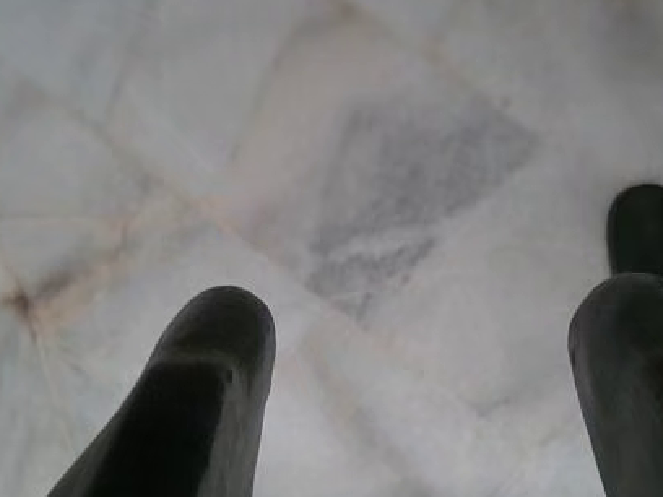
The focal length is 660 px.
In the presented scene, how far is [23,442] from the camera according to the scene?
75.7 centimetres

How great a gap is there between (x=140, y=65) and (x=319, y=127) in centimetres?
19.1

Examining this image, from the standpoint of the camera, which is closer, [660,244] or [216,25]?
[660,244]

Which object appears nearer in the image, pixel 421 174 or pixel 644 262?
pixel 644 262

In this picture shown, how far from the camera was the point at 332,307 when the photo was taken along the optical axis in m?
0.643

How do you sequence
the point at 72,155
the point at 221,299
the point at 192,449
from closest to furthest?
the point at 192,449, the point at 221,299, the point at 72,155

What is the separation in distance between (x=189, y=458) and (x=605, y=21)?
589 mm

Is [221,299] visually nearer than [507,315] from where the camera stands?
Yes

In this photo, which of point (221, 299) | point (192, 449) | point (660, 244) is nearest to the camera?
point (192, 449)

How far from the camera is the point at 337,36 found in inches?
24.38

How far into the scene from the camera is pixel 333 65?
622mm

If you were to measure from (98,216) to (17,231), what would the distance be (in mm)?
101

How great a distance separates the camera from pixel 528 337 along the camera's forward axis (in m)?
0.594

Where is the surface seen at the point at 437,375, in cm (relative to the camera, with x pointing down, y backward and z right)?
(12.2, -62.0, 10.1)

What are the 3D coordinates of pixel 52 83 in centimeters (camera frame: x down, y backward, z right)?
(-16.6, -70.3, -28.1)

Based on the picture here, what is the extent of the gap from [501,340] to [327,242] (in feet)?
0.616

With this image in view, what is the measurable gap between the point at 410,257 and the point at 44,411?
0.444m

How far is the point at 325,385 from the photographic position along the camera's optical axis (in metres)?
0.651

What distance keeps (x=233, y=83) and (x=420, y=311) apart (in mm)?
280

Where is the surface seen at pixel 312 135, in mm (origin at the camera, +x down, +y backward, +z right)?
(-105, -633, -17)

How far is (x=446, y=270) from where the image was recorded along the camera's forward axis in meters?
0.611

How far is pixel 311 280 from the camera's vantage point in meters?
0.646

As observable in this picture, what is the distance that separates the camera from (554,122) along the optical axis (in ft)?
1.883
